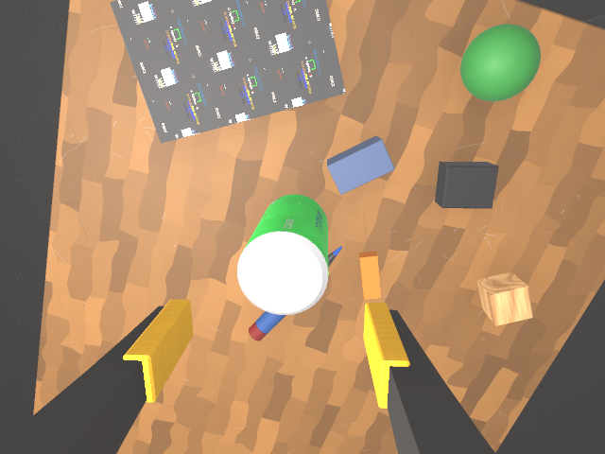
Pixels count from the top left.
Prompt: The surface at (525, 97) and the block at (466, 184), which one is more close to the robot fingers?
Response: The block at (466, 184).

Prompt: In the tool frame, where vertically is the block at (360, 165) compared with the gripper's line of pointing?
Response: Up: 0.019 m.

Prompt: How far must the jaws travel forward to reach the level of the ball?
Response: 0.210 m.

